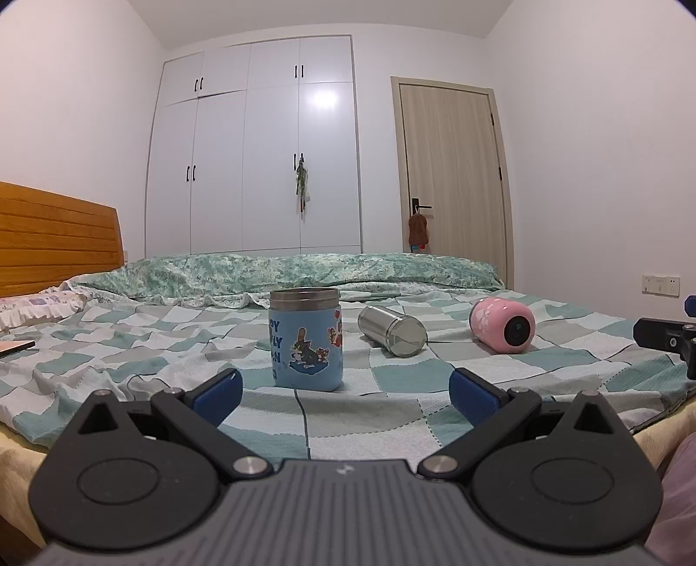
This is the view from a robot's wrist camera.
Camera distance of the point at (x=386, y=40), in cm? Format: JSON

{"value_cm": 216}

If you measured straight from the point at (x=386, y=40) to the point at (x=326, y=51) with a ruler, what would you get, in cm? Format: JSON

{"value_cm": 53}

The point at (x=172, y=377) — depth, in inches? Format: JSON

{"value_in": 13}

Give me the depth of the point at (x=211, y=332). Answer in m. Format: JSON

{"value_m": 0.62}

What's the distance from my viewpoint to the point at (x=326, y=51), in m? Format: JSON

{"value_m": 2.15}

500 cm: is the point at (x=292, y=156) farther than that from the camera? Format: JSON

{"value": false}

